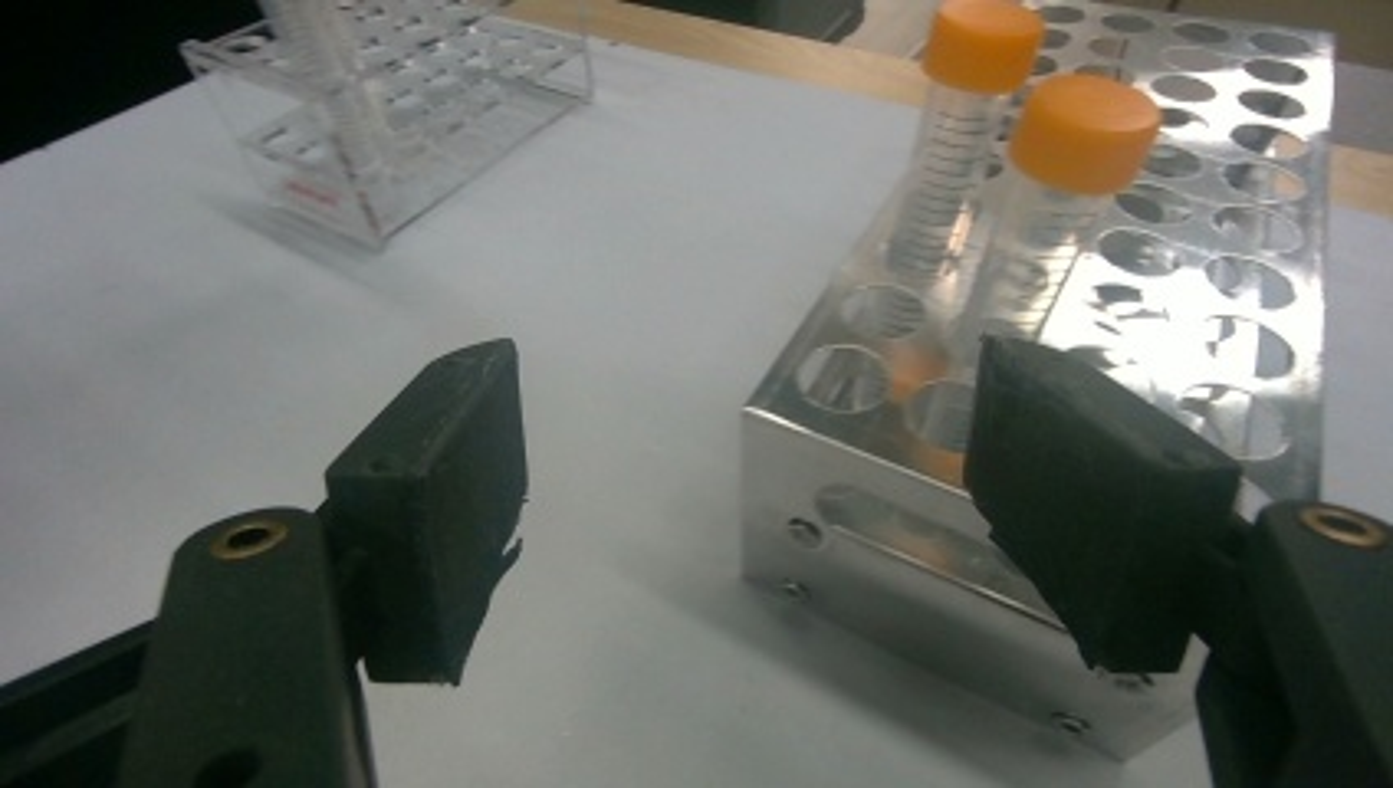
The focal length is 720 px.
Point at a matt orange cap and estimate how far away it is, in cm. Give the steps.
Location: (1089, 119)
Edges: (1023, 109), (1145, 158)
Apparent span = √((1145 − 1023)² + (158 − 109)²) = 131 px
Physical span ≈ 2.0 cm
Depth = focal length × physical span ÷ apparent span = 720 × 2.0 ÷ 131 = 11.0 cm
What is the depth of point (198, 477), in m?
0.231
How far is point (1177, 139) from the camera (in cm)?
20.5
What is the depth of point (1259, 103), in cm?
21.6
